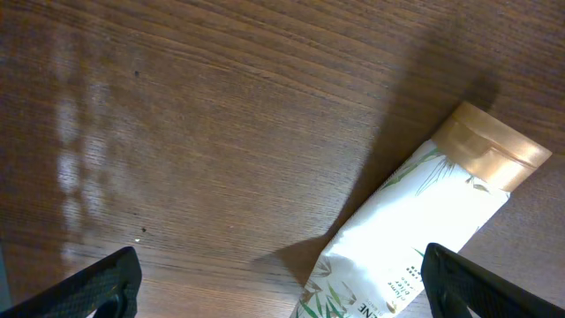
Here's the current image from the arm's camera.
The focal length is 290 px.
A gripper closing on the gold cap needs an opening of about 3cm.
